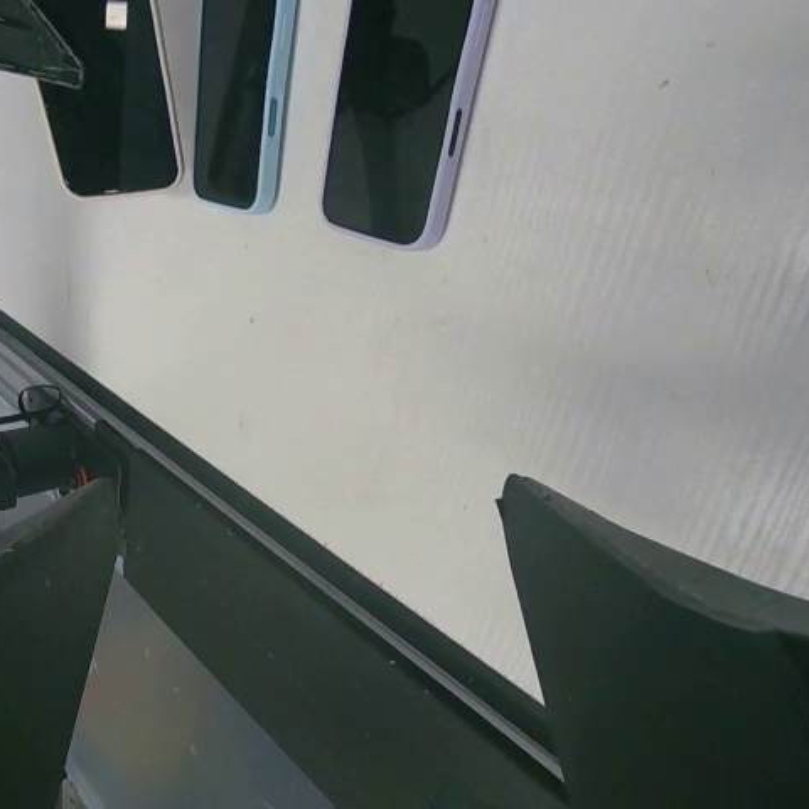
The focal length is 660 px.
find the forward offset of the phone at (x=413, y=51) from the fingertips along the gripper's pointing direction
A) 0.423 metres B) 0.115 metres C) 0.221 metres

C)

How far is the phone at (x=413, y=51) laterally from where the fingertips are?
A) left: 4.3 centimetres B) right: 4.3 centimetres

B)

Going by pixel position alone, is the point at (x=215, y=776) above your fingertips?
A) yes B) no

B)

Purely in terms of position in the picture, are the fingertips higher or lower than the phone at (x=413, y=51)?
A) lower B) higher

A)

